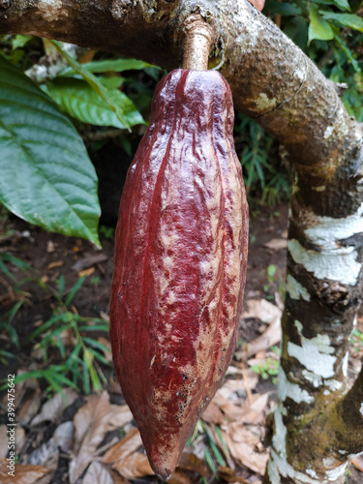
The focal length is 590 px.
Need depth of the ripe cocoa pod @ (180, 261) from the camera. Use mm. 295mm, roughly.
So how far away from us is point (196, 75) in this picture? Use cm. Close to 30.1cm.
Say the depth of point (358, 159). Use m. I'd estimate 0.436m.
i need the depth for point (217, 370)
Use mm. 308mm or so.
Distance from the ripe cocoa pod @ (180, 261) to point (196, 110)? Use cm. approx 7.8cm
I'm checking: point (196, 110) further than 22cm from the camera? yes
